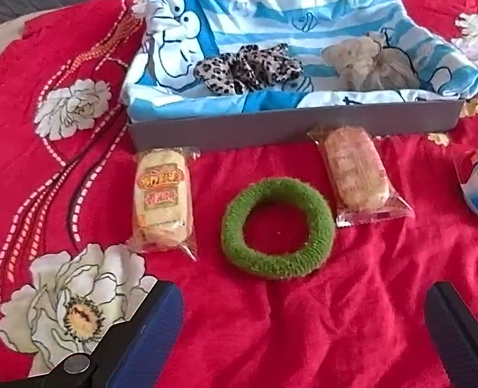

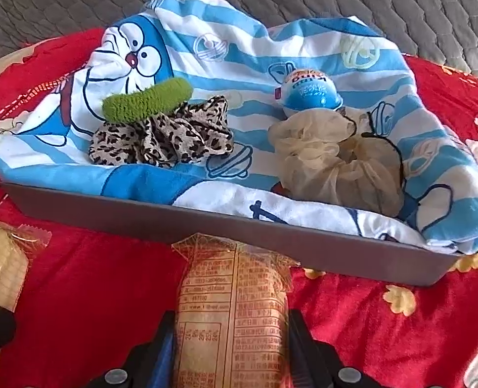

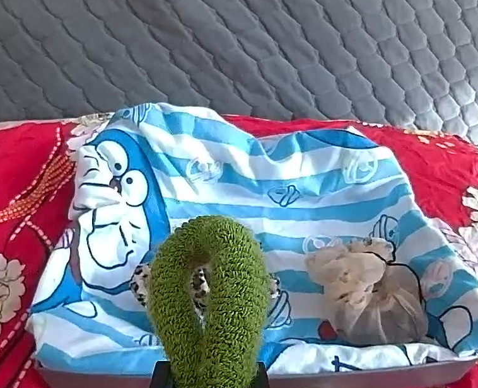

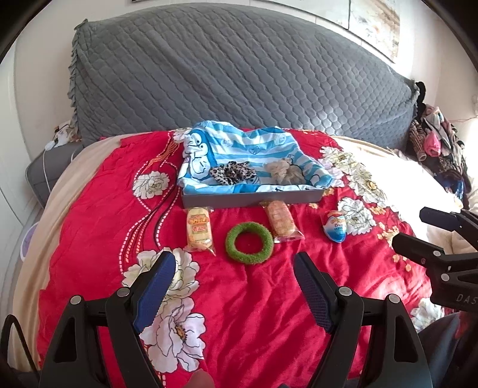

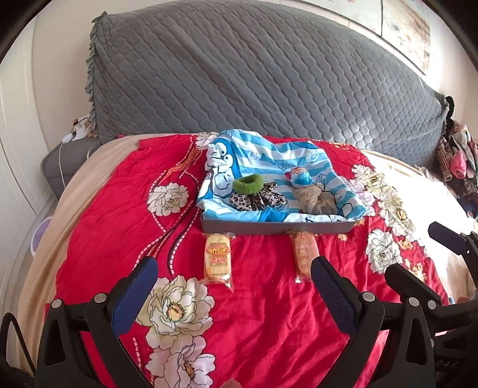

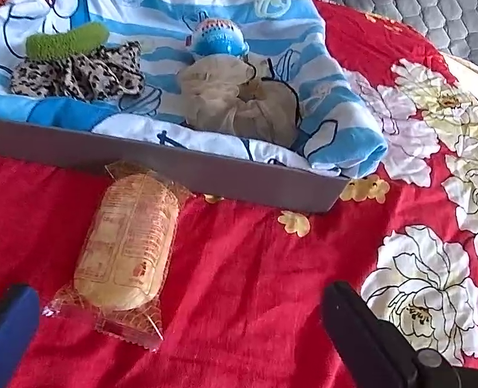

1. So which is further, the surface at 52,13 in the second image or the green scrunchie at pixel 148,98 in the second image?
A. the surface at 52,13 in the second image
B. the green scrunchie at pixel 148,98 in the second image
A. the surface at 52,13 in the second image
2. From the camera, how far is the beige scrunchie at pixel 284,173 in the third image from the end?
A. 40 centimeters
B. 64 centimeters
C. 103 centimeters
A. 40 centimeters
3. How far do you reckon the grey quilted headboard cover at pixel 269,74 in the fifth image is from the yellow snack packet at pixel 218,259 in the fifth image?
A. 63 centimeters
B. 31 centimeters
A. 63 centimeters
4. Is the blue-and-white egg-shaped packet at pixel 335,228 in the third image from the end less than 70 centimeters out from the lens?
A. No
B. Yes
B. Yes
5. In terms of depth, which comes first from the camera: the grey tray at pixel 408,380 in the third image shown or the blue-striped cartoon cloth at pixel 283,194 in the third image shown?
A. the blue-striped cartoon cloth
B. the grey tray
B. the grey tray
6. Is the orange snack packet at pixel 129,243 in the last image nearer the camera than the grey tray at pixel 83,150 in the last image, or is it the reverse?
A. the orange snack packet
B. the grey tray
A. the orange snack packet
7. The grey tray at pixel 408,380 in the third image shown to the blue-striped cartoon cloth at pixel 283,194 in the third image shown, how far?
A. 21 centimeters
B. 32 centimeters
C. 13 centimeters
A. 21 centimeters
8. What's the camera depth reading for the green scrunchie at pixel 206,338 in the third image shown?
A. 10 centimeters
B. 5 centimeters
A. 10 centimeters
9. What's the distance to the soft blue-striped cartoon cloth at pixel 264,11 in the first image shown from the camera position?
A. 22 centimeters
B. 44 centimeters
B. 44 centimeters
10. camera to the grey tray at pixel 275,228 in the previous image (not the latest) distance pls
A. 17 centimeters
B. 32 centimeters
B. 32 centimeters
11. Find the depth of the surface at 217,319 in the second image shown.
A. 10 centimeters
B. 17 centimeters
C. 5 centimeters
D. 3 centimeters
A. 10 centimeters
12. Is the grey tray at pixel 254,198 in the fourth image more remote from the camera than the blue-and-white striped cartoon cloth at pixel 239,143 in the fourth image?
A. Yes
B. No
B. No
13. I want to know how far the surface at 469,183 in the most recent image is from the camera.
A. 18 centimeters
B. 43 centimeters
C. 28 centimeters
C. 28 centimeters
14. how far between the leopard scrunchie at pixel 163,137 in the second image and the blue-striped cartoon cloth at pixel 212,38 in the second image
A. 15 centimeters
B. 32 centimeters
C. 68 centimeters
A. 15 centimeters
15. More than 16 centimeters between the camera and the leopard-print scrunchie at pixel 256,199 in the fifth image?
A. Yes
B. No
A. Yes
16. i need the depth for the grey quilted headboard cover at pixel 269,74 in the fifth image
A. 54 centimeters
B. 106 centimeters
A. 54 centimeters
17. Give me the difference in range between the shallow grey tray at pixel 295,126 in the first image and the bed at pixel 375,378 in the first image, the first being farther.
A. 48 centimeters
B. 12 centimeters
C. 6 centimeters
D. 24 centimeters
B. 12 centimeters
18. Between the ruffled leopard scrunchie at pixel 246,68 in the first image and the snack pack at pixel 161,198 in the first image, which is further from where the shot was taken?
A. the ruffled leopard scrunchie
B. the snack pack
A. the ruffled leopard scrunchie
